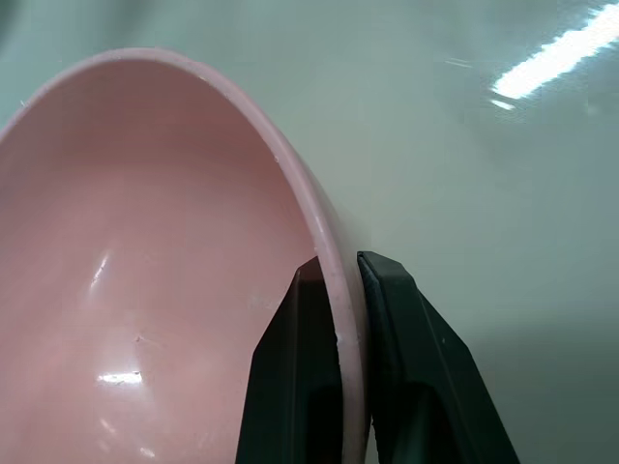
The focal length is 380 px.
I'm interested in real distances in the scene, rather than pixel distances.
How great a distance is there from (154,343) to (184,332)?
15 mm

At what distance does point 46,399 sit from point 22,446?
0.02 metres

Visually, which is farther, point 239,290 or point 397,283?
point 239,290

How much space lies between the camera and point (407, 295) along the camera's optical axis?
0.07 meters

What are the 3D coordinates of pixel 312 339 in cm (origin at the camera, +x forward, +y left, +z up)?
(6.3, -0.1, -1.7)

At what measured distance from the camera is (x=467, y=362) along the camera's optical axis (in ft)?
0.20

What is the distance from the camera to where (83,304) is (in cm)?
15.3

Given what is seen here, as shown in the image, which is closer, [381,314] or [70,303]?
[381,314]

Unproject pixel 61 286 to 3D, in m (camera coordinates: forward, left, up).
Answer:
(0.152, 0.100, -0.021)

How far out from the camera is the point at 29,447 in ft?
0.47

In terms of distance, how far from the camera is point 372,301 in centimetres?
7.0

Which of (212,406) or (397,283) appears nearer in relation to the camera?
(397,283)

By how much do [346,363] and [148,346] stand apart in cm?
10.7

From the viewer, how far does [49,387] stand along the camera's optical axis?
0.15m

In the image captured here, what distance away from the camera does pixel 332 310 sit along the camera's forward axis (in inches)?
2.61

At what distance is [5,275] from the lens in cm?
14.4

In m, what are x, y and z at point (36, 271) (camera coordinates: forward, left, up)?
(0.148, 0.107, -0.015)

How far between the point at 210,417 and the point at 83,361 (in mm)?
61

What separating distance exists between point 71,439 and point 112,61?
13.9 cm

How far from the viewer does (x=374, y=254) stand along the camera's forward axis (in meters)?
0.08
